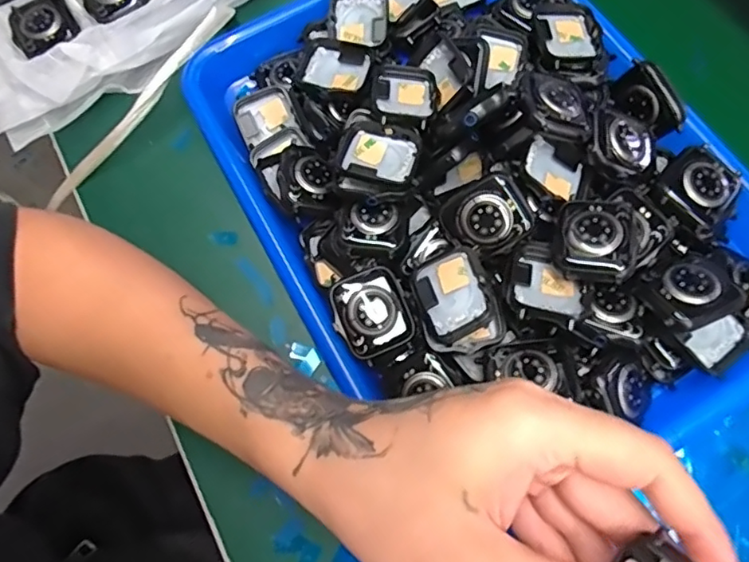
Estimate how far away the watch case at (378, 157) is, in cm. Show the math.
Edges: (340, 143), (417, 163)
Physical size ≈ 4.4 cm
Size in the image = √((417 - 340)² + (163 - 143)²) = 80 px
Focal length ≈ 560 px
Depth = focal length · physical size / size in the image = 560 · 4.4 / 80 = 30.8 cm
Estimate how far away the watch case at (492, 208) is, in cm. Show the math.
Edges: (449, 235), (520, 193)
Physical size ≈ 4.2 cm
Size in the image = √((520 - 449)² + (235 - 193)²) = 82 px
Depth = focal length · physical size / size in the image = 560 · 4.2 / 82 = 28.7 cm
